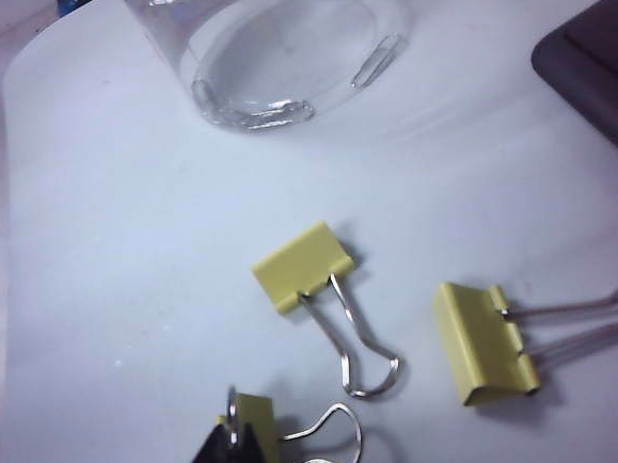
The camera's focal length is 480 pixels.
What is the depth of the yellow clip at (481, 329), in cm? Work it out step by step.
Physical span ≈ 2.5 cm
Edges: (469, 288), (502, 397)
Span in pixels = sqrt((502 - 469)^2 + (397 - 288)^2) = 114 px
Depth = focal length * physical span / span in pixels = 480 * 2.5 / 114 = 10.5 cm
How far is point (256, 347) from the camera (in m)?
0.14
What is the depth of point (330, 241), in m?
0.14
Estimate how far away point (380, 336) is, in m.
0.12
